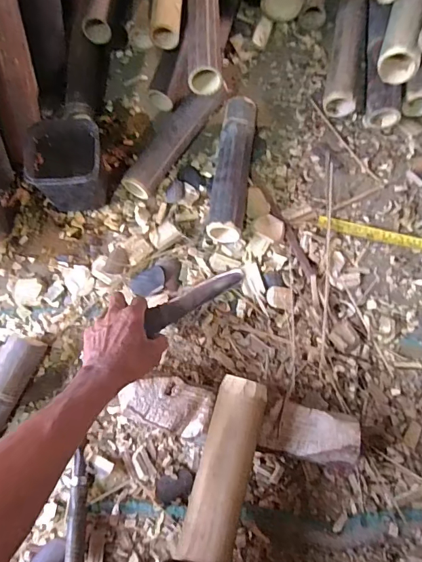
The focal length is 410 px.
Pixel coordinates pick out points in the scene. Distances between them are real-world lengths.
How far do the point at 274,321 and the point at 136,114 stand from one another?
1.557ft

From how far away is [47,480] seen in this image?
37.6 centimetres

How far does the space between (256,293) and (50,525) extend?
442mm

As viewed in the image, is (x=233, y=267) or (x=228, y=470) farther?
(x=233, y=267)

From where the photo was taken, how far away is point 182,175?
730 mm

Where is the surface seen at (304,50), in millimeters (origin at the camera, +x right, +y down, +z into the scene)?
(186, -464, 828)

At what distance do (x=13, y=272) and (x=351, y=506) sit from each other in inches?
24.51

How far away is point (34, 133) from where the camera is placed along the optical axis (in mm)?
623

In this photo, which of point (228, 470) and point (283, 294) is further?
point (283, 294)

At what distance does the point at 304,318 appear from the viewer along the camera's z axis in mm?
668

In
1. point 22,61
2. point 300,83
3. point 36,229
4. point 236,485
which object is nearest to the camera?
point 236,485

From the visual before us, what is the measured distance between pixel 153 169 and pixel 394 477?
0.59 m

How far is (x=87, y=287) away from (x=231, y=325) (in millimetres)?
241

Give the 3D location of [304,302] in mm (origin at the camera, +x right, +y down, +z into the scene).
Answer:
(147, 33, 677)

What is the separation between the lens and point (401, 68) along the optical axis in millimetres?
689

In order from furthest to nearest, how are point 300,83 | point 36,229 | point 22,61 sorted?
point 300,83 → point 36,229 → point 22,61

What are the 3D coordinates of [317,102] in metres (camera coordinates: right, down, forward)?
(0.200, -0.340, 0.789)

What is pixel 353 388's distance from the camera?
2.078 ft

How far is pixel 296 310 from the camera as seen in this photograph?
672 millimetres

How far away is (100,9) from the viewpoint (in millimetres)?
682

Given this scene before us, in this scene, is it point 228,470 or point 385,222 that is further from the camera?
point 385,222

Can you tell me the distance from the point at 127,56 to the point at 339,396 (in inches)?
29.64

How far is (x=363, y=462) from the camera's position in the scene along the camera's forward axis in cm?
60.8
